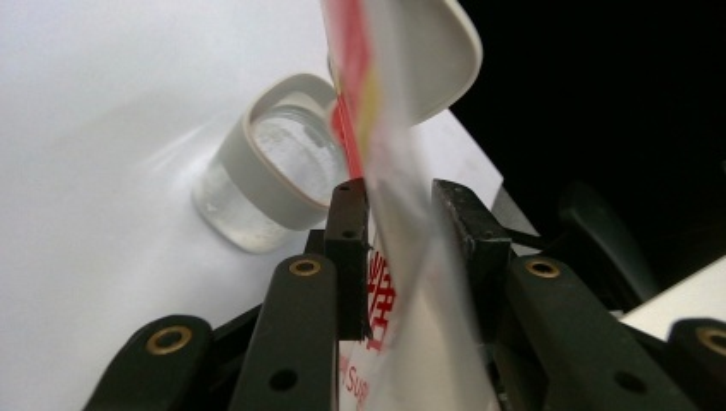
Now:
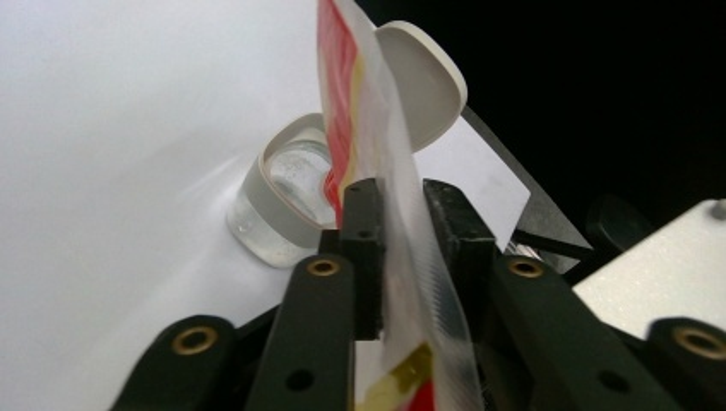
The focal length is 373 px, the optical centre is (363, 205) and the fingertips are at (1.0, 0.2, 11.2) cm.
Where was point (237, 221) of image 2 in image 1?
[206, 199]
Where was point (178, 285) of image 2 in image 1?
[135, 272]
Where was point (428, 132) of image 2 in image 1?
[430, 104]
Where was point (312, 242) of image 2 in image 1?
[302, 222]
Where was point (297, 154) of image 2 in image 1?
[277, 124]
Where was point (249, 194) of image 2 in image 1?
[227, 166]
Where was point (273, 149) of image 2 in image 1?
[259, 112]
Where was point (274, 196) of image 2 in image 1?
[262, 166]
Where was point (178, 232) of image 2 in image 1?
[133, 210]
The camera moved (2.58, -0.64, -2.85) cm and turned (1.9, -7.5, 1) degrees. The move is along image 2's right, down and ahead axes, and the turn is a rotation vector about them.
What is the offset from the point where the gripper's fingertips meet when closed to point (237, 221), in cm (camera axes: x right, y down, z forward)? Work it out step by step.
Same point in image 1: (206, 199)
Lens distortion: small
Corrected for the turn = (206, 199) rotated by (-1.9, 7.5, -1) degrees = (261, 214)
Parallax in x = 261 − 237 = 24 px
Pixels from centre = 261 − 363 = -102 px
Depth = (focal length × move right − pixels from centre × move ahead) / parallax = (373 × 2.58 − (-102) × (-2.85)) / 24 = (962.34 − 290.7) / 24 = 671.64 / 24 = 28.0 cm
Right of the camera = (x − centre x) × depth / focal length = (237 − 363) × 28.0 / 373 = -9.5 cm
Down from the camera = (y − centre y) × depth / focal length = (221 − 205) × 28.0 / 373 = 1.2 cm
Offset = (right, down, depth) − fingertips = (-9.5, 1.2, 28.0) − (1.0, 0.2, 11.2) = (-10.5, 1.0, 16.8) cm
If I closed now, would that point be between the fingertips? no
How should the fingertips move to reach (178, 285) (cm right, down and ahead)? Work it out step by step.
Same point in image 1: (135, 272)
Lens distortion: small
Corrected for the turn = (135, 272) rotated by (-1.9, 7.5, -1) degrees = (197, 283)
Parallax in x = 197 − 178 = 19 px
Pixels from centre = 197 − 363 = -166 px
Depth = (focal length × move right − pixels from centre × move ahead) / parallax = (373 × 2.58 − (-166) × (-2.85)) / 19 = (962.34 − 473.1) / 19 = 489.24 / 19 = 25.7 cm
Right of the camera = (x − centre x) × depth / focal length = (178 − 363) × 25.7 / 373 = -12.7 cm
Down from the camera = (y − centre y) × depth / focal length = (285 − 205) × 25.7 / 373 = 5.5 cm
Offset = (right, down, depth) − fingertips = (-12.7, 5.5, 25.7) − (1.0, 0.2, 11.2) = (-13.7, 5.3, 14.5) cm
If I closed now, would that point be between the fingertips? no
